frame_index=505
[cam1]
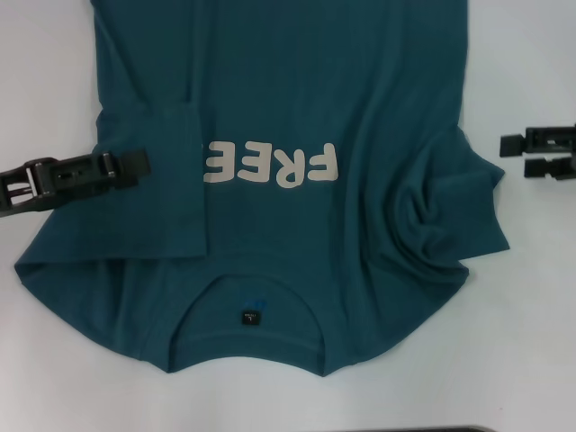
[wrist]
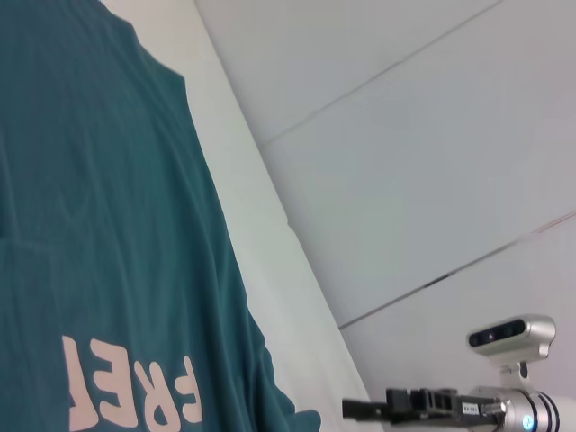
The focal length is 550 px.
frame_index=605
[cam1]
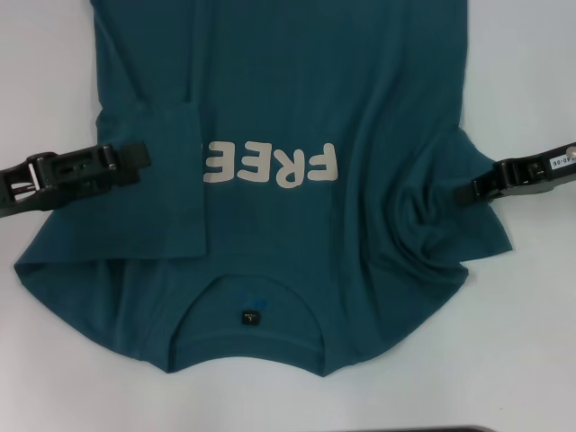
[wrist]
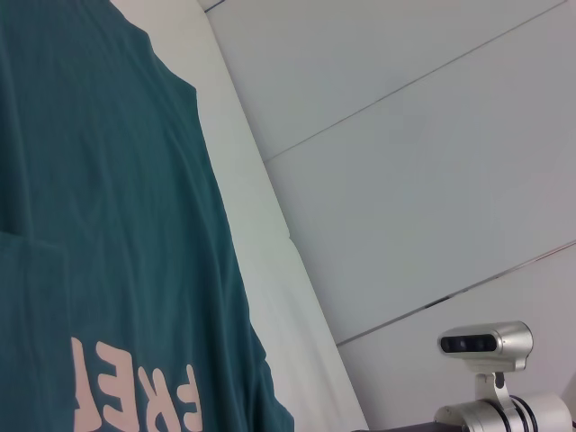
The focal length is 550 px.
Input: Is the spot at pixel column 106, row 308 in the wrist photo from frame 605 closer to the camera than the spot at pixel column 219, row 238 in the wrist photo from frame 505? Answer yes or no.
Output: yes
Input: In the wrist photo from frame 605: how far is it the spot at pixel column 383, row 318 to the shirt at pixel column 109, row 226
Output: 23.9 inches
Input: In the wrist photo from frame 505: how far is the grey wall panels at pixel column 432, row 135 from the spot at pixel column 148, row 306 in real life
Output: 26.3 inches
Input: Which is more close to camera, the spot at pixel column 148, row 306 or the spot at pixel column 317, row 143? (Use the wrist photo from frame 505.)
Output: the spot at pixel column 148, row 306
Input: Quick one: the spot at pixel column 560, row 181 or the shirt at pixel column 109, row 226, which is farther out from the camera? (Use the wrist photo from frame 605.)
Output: the spot at pixel column 560, row 181
